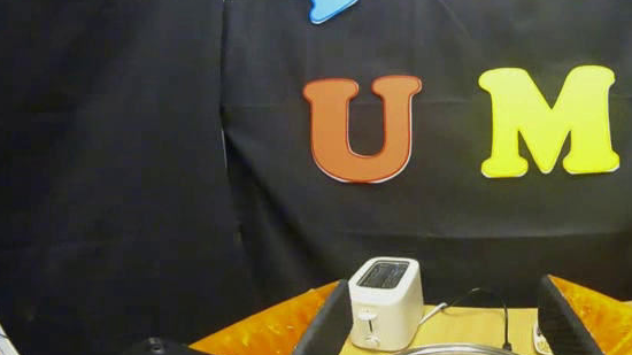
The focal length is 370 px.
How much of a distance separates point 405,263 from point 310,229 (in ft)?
1.07

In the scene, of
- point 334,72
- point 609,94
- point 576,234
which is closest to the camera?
point 609,94

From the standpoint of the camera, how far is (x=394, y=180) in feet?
2.90

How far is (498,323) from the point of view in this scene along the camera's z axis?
26.33 inches

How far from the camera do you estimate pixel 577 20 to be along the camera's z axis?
618mm

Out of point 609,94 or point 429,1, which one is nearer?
point 609,94

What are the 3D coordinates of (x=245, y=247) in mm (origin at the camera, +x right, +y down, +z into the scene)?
(-226, 240, 1103)

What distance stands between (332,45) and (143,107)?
1.801 feet

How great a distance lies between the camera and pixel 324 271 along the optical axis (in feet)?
3.33

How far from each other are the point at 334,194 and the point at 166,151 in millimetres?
474

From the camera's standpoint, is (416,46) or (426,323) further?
(416,46)

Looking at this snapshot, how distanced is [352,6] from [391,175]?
0.52 meters

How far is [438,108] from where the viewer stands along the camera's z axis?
2.677 ft

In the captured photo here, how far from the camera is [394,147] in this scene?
0.87 metres

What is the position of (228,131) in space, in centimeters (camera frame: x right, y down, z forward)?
(-26.6, -14.2, 106.9)

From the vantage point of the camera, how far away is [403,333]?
0.63 metres

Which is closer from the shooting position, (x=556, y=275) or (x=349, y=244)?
(x=556, y=275)

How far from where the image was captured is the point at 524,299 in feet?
2.54

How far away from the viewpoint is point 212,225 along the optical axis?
1.02m

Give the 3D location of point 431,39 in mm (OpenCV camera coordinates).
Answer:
(267, -383, 805)

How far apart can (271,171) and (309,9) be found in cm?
52.5

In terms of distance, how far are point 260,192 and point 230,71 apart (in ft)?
1.33

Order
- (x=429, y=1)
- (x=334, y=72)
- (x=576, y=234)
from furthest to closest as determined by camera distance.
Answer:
(x=334, y=72) → (x=429, y=1) → (x=576, y=234)
